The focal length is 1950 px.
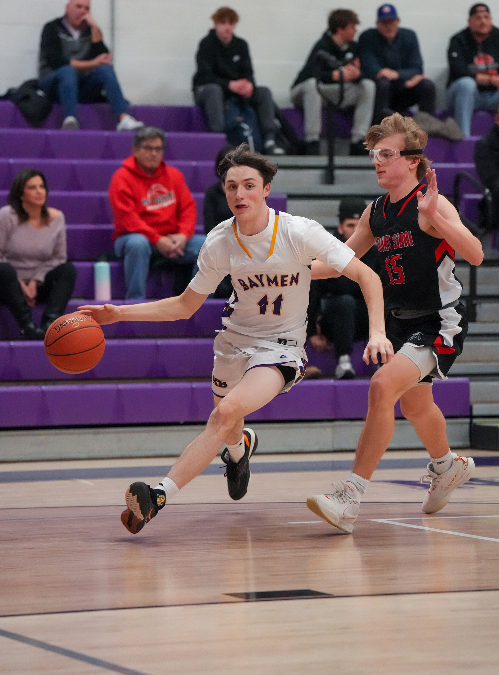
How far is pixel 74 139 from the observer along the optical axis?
1733cm

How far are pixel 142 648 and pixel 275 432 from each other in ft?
30.0

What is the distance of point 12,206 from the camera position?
14461 millimetres

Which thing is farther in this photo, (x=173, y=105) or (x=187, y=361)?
(x=173, y=105)

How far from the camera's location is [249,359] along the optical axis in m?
7.90

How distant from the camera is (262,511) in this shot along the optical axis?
868cm

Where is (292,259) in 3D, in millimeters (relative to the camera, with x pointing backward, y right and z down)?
(-7703, 171, -309)

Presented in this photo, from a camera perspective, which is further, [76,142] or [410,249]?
[76,142]

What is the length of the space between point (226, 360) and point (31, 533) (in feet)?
3.75

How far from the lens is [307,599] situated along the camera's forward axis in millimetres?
5391

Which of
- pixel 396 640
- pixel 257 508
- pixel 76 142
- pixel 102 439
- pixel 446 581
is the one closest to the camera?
pixel 396 640

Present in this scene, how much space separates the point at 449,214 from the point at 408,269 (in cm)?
39

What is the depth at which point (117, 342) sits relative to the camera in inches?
548

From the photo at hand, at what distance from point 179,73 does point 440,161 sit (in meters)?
2.94

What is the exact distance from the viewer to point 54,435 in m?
12.9

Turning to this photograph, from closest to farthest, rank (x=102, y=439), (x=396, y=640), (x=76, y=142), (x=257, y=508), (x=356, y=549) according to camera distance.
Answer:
(x=396, y=640) < (x=356, y=549) < (x=257, y=508) < (x=102, y=439) < (x=76, y=142)

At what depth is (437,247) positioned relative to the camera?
792 centimetres

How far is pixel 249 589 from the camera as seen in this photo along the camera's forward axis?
5.68m

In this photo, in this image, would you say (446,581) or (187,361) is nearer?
(446,581)

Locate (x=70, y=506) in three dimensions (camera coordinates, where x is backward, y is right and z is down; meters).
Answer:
(-9.00, -0.82, 0.78)

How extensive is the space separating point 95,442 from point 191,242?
276 centimetres

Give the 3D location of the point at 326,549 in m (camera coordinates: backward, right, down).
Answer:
(-6.93, 0.27, 0.75)

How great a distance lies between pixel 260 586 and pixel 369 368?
915 cm
